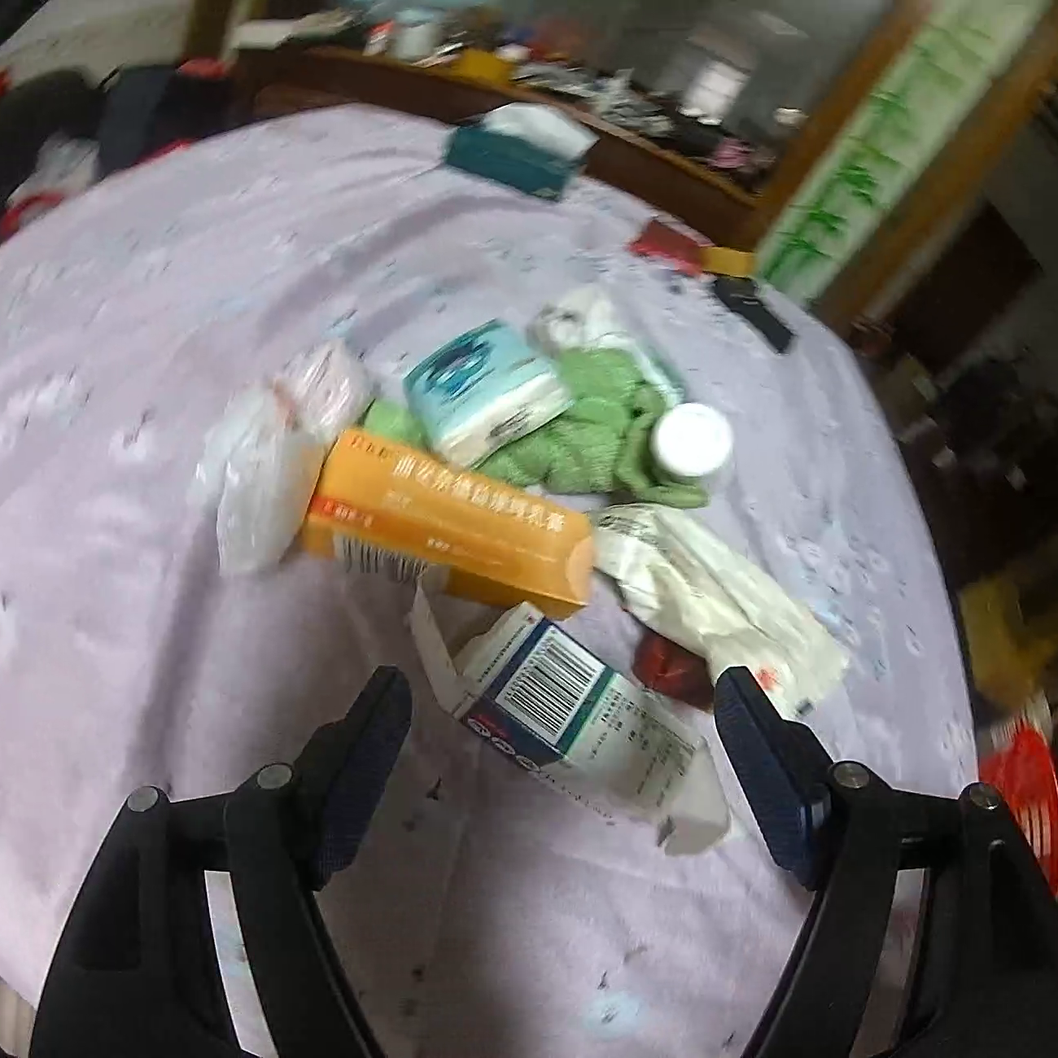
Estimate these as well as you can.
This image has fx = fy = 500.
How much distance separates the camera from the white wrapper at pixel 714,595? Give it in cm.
18.4 centimetres

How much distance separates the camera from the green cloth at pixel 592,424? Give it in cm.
20.2 centimetres

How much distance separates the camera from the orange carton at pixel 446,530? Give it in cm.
17.0 centimetres

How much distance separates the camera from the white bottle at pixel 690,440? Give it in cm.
18.7 centimetres

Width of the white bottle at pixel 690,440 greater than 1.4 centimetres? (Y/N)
Y

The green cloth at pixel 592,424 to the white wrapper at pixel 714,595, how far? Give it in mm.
84 millimetres

